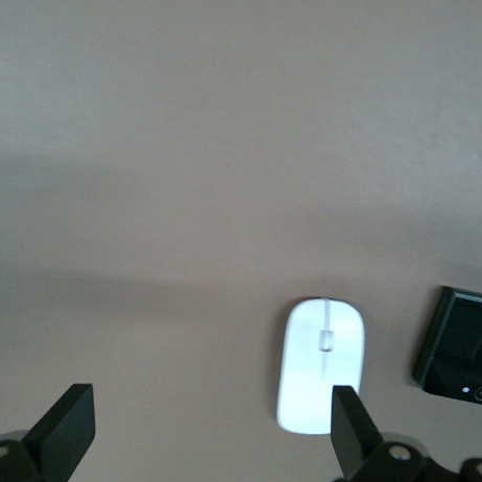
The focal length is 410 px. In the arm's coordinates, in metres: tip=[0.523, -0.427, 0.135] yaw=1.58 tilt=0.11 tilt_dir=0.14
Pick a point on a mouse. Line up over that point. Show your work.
Mouse: at (321, 350)
Spot straight below the gripper: (221, 301)
Offset right in the picture ≈ 0.071 m
Offset up in the picture ≈ -0.031 m
Picture right, in the arm's axes = (cos(yaw), sin(yaw)) = (cos(1.58), sin(1.58)) = (-0.009, 1.000)
Picture up, in the arm's axes = (-sin(yaw), cos(yaw)) = (-1.000, -0.009)
Move = offset right * picture right + offset up * picture up = 0.071 * (-0.009, 1.000) + (-0.031) * (-1.000, -0.009) = (0.030, 0.071) m
Target = tip + move = (0.523, -0.427) + (0.030, 0.071) = (0.553, -0.356) m
Distance to move = sqrt(0.030^2 + 0.071^2) = 0.077 m
Lined up to begin with (within 0.02 m)? 0.077 >= 0.02, so no
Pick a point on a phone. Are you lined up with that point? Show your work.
Phone: at (477, 346)
Spot straight below the gripper: (221, 301)
Offset right in the picture ≈ 0.191 m
Offset up in the picture ≈ -0.037 m
Picture right, in the arm's axes = (cos(yaw), sin(yaw)) = (cos(1.58), sin(1.58)) = (-0.009, 1.000)
Picture up, in the arm's axes = (-sin(yaw), cos(yaw)) = (-1.000, -0.009)
Move = offset right * picture right + offset up * picture up = 0.191 * (-0.009, 1.000) + (-0.037) * (-1.000, -0.009) = (0.035, 0.191) m
Target = tip + move = (0.523, -0.427) + (0.035, 0.191) = (0.558, -0.236) m
Distance to move = sqrt(0.035^2 + 0.191^2) = 0.194 m
Lined up (within 0.02 m)? 0.194 >= 0.02, so no
